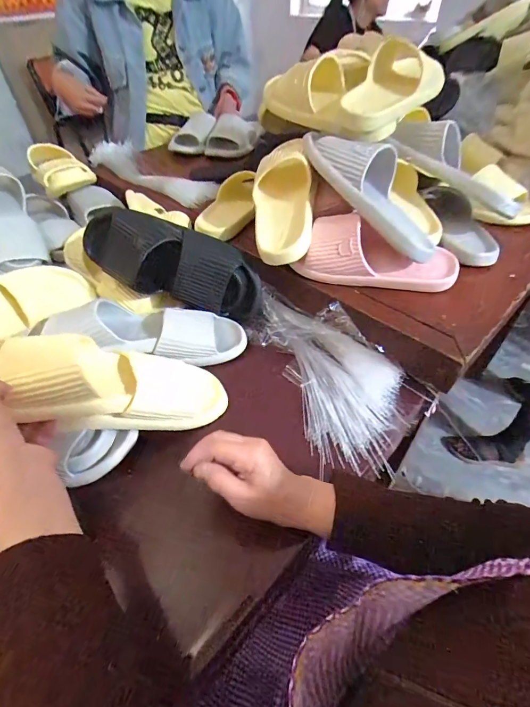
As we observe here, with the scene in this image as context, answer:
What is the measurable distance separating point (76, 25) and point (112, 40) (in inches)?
4.44

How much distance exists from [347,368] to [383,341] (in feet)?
0.218

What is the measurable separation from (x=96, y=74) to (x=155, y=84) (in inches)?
7.17

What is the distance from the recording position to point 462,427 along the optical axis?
1344 millimetres

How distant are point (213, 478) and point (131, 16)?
1.110m

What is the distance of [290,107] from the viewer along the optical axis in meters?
0.583

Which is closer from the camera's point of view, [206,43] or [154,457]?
[154,457]

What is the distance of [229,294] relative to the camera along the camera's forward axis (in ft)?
1.913

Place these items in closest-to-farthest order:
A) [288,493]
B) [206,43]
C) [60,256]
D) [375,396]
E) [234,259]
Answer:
[288,493] < [375,396] < [234,259] < [60,256] < [206,43]

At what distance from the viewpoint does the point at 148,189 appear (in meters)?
0.795

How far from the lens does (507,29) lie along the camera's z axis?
1.059m

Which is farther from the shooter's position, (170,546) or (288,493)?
(170,546)

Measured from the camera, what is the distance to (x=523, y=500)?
1198 millimetres

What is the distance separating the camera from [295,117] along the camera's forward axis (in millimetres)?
605

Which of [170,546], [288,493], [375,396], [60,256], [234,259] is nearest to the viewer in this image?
[288,493]

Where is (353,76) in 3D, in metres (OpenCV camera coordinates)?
(0.151, -0.476, 0.623)

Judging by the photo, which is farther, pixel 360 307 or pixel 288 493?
pixel 360 307

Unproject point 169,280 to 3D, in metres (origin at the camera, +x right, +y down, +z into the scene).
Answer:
(-0.151, -0.115, 0.574)

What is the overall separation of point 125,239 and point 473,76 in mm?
1129

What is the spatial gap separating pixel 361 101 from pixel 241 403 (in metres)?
0.517

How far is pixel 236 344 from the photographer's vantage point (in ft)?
1.837

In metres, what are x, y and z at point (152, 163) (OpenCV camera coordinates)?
(-0.310, -0.526, 1.005)

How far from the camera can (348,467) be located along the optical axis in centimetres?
43.0
